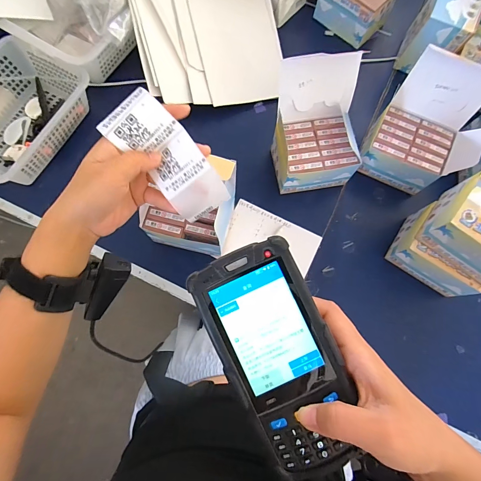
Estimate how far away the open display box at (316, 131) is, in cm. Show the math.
Opposite edges: (317, 53), (314, 189)
Physical span: about 24.2 cm
Span in the image = sqrt((317 - 314)^2 + (189 - 53)^2) = 136 px
Focal length: about 300 px
Distance = focal length * physical span / span in the image = 300 * 24.2 / 136 = 53.4 cm
